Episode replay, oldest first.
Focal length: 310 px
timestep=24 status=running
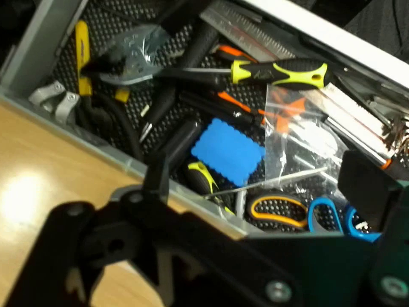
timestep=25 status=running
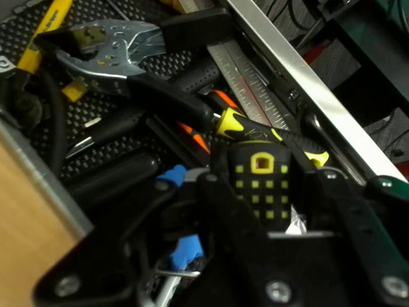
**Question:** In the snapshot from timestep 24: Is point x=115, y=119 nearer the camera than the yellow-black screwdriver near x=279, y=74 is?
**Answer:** no

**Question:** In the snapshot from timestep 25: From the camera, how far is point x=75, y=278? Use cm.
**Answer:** roughly 7.9 centimeters

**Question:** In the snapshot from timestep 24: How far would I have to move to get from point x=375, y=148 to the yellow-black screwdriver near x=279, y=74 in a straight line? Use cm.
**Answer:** roughly 13.1 centimeters

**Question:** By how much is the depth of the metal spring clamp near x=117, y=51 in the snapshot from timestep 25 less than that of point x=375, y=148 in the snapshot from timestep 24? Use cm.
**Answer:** 8.6 centimeters

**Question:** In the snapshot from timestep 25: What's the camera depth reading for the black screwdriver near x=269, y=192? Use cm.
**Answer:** roughly 14.4 centimeters

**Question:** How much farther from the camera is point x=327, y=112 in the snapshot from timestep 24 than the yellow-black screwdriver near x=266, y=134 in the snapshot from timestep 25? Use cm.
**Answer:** 8.2 centimeters

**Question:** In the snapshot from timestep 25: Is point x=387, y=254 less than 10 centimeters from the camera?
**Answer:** yes

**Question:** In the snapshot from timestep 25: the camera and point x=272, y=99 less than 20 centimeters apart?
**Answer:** no

